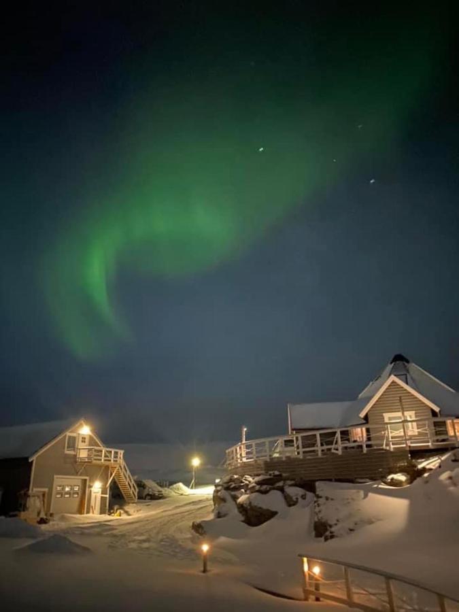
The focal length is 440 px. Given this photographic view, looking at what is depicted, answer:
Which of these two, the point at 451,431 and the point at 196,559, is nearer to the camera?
the point at 196,559

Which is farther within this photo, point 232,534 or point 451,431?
point 451,431

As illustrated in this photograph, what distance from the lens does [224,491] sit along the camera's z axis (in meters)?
25.3

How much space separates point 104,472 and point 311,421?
781 inches

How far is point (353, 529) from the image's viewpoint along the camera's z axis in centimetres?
1795

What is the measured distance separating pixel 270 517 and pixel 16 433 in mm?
27719

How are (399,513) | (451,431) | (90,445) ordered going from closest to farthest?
(399,513) → (451,431) → (90,445)

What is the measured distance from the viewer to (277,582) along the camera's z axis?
45.3ft

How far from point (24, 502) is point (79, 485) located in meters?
5.40

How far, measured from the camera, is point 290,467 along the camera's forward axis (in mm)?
24422

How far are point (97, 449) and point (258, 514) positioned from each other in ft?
71.8

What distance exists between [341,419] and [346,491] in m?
13.2

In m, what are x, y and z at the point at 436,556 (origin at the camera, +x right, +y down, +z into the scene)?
(6.79, 8.23, 14.35)

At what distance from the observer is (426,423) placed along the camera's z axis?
2797cm

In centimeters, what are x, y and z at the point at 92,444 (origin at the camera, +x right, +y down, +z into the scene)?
(-1275, 1284, 4056)

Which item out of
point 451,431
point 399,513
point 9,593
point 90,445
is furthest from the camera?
point 90,445

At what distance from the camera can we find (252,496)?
22938mm

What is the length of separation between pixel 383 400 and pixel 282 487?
10.5 meters

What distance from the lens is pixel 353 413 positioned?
3256 centimetres

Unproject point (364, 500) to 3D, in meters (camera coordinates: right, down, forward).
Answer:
(5.95, 8.61, 19.31)

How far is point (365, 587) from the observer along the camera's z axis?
13.0 meters

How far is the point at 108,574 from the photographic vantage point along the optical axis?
1270cm
